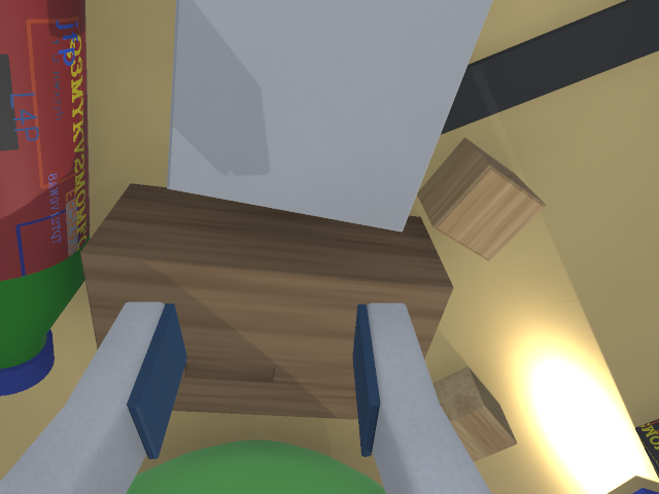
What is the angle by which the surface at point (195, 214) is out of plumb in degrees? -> around 0°
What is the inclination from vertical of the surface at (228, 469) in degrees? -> around 35°
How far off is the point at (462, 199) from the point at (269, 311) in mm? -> around 75 millimetres
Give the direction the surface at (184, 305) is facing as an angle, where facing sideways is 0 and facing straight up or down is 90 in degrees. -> around 90°
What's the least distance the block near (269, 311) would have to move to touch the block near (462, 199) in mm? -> around 8 millimetres
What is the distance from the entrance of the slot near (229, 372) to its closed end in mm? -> around 4 millimetres
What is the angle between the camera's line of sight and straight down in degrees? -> around 34°
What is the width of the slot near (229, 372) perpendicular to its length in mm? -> around 8 millimetres
